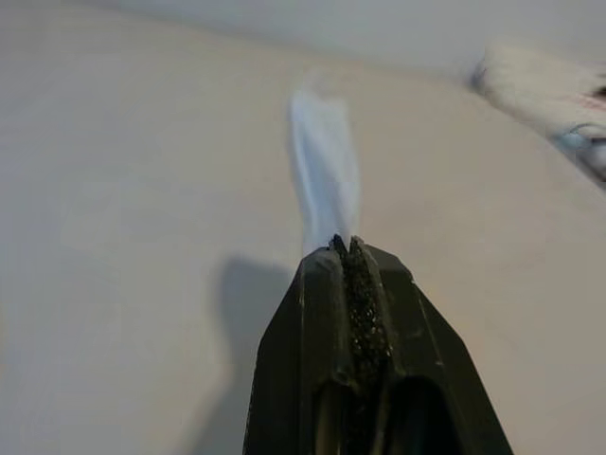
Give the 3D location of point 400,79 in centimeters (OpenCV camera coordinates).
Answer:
(18.6, -27.4, 73.3)

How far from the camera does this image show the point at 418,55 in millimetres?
838

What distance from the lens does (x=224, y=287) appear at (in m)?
0.205

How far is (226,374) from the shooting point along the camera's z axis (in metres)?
0.164

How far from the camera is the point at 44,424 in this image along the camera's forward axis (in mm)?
135

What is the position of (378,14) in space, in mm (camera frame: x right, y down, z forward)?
(158, -433, 800)

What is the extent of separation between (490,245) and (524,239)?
0.040 m

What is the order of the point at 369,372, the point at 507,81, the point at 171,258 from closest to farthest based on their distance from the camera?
1. the point at 369,372
2. the point at 171,258
3. the point at 507,81

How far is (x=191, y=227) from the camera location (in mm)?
241

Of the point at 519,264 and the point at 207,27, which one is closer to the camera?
the point at 519,264

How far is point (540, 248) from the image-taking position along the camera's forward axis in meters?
0.305

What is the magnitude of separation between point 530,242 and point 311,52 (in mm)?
626

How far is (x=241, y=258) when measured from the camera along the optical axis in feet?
0.740

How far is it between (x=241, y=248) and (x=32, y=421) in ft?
0.409

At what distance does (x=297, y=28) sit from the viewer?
815mm

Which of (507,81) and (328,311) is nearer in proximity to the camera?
(328,311)

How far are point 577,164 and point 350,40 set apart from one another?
1.716 feet

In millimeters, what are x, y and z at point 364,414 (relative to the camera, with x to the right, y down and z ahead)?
(10, 30, 61)

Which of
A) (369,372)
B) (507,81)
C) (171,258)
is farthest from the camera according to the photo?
(507,81)

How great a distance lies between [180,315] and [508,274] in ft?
0.719

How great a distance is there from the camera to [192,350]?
17.0cm

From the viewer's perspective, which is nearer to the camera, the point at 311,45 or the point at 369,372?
the point at 369,372

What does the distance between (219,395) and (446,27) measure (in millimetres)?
883
